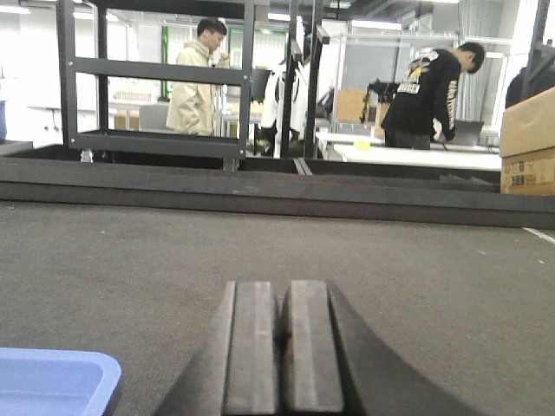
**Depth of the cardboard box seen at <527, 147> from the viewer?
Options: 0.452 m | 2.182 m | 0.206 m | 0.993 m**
0.993 m

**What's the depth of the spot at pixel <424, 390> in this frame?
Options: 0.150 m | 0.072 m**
0.072 m

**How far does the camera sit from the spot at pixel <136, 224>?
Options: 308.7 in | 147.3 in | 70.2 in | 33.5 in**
33.5 in

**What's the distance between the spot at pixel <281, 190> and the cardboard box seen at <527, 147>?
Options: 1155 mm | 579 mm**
579 mm

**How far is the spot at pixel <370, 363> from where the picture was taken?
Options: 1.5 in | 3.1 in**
3.1 in

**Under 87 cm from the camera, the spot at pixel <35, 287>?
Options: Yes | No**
Yes

